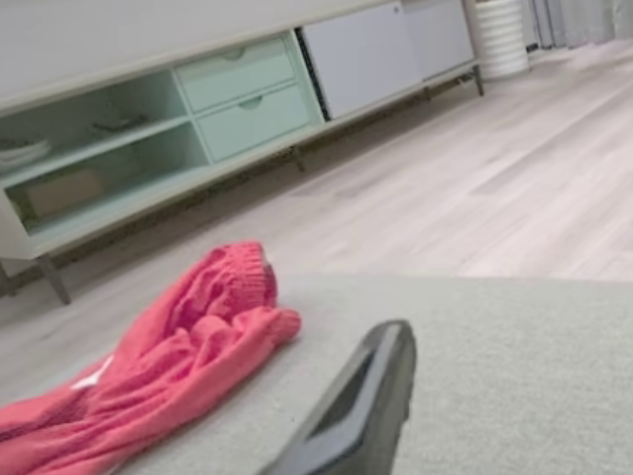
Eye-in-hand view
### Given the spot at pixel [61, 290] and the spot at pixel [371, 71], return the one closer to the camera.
spot at pixel [61, 290]

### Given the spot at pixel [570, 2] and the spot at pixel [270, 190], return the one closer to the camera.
spot at pixel [270, 190]

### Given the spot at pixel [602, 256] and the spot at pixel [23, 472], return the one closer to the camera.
spot at pixel [23, 472]

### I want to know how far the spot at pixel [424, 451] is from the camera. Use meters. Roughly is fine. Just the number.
0.3

